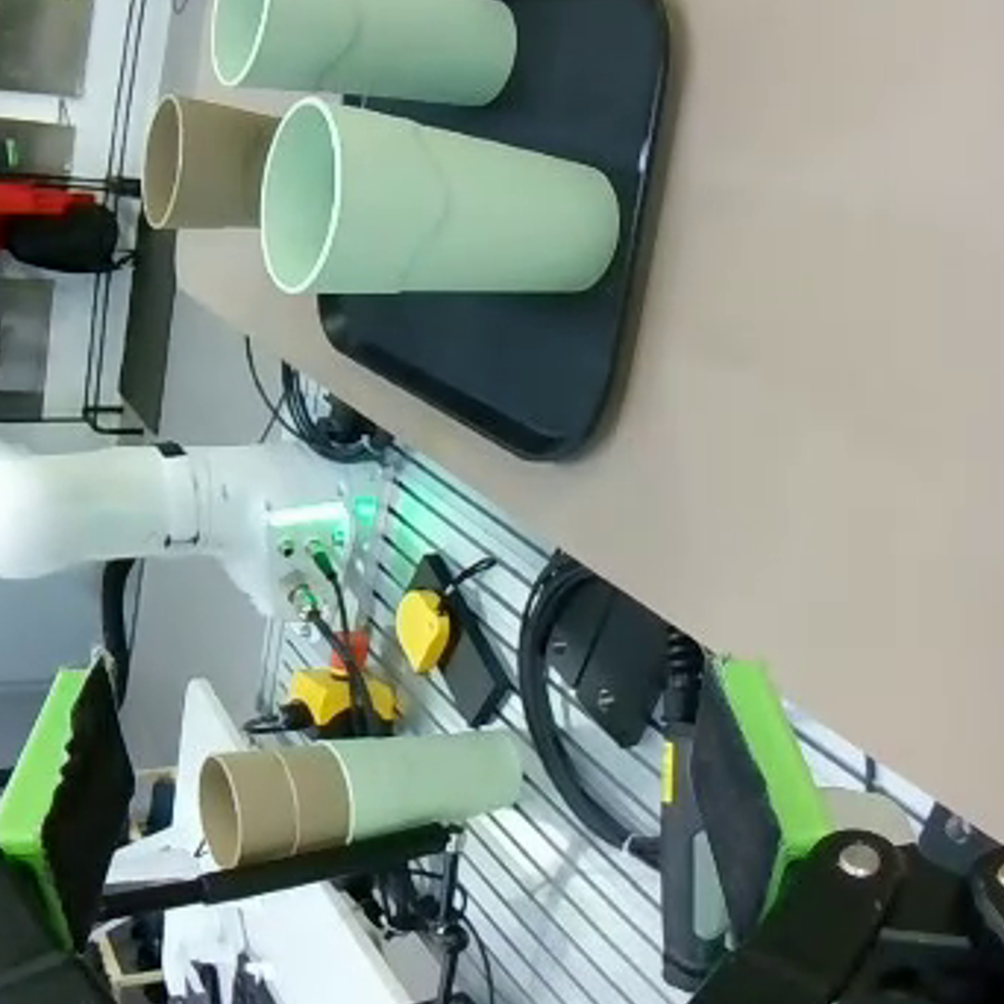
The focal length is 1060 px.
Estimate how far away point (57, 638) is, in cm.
423.4
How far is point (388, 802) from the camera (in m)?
0.747
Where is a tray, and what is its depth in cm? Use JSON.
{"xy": [518, 365], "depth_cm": 58.7}
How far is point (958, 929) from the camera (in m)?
0.085
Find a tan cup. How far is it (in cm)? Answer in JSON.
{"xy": [206, 154], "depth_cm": 62.6}
